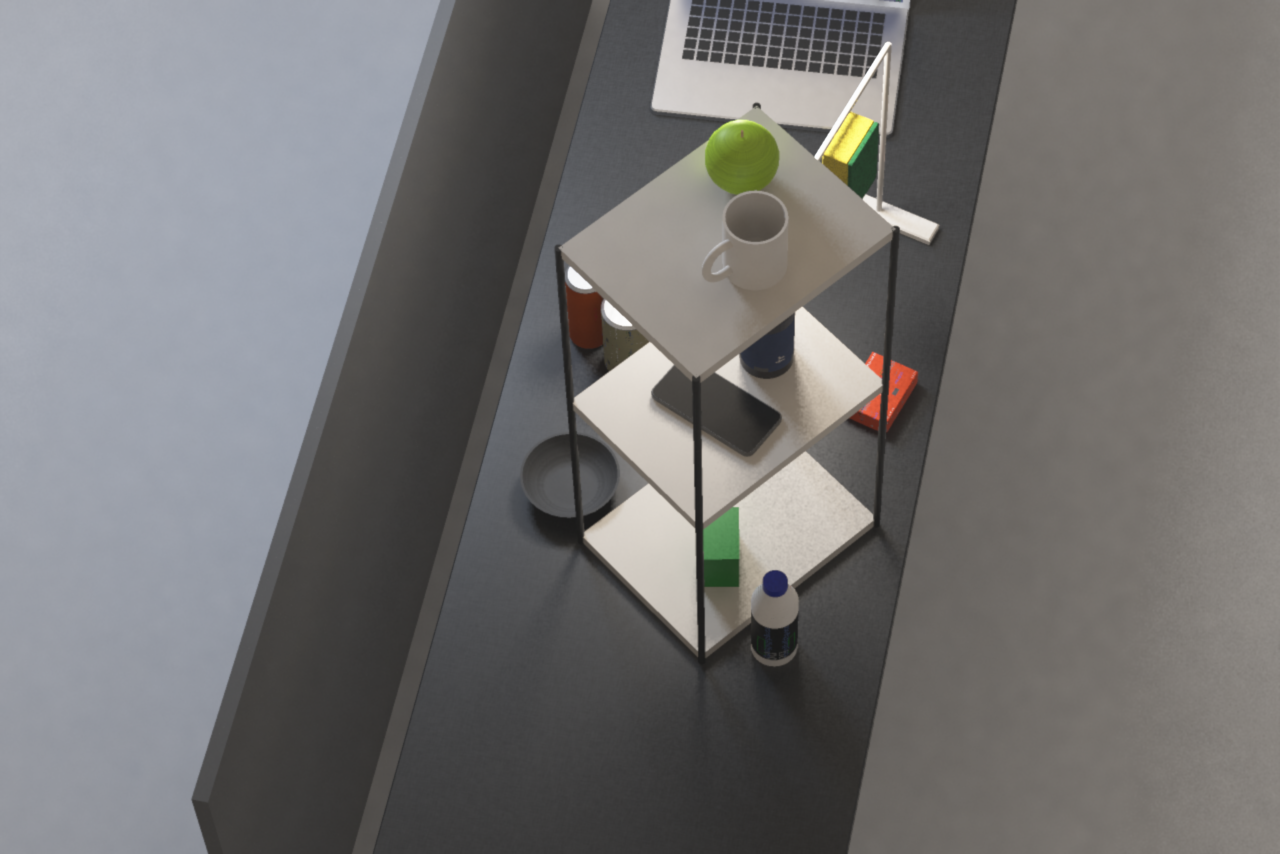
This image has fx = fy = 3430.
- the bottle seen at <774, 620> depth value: 4.04 metres.
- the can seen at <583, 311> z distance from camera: 4.31 metres.
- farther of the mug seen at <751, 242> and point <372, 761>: Point <372, 761>.
